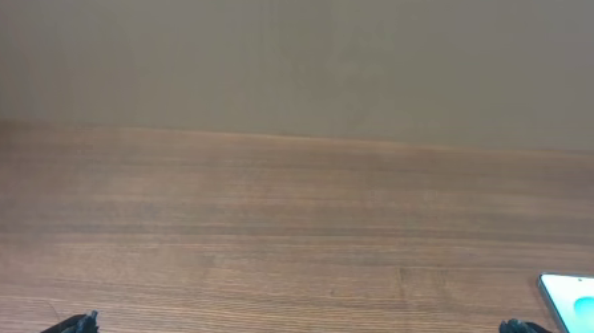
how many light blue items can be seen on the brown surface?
there's just one, partly cut off by the edge of the photo.

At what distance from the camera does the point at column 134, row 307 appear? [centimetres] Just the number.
33.0

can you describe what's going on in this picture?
a mostly empty brown wood-look surface sits in front of a plain grayish-beige background. a pale blue and white item with a dark edge pokes in at the lower right, and dark tips, likely the gripper's, show along the bottom edge.

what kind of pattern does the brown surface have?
streaky wood grain

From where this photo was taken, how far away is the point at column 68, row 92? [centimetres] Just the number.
63.4

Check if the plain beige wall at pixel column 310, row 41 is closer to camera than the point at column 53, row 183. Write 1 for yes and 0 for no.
0

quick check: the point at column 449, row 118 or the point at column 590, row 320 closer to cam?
point at column 590, row 320

